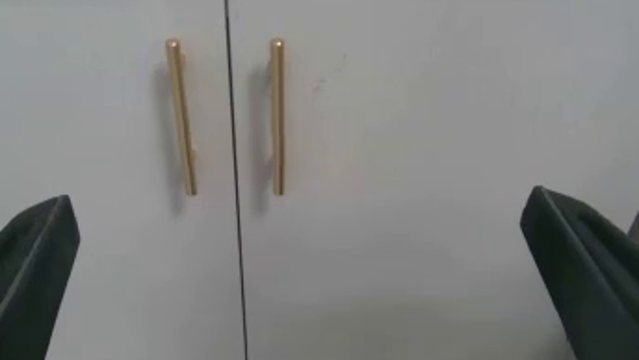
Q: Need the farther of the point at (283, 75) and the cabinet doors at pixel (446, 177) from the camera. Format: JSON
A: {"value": "cabinet doors at pixel (446, 177)"}
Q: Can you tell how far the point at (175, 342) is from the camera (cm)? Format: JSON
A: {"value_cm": 73.1}
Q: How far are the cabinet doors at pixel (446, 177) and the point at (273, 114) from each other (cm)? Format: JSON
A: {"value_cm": 19.4}
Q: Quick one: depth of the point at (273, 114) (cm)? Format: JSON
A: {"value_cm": 52.0}
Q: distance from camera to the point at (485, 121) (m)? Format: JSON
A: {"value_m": 0.577}
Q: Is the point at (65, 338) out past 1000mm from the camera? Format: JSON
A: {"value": false}
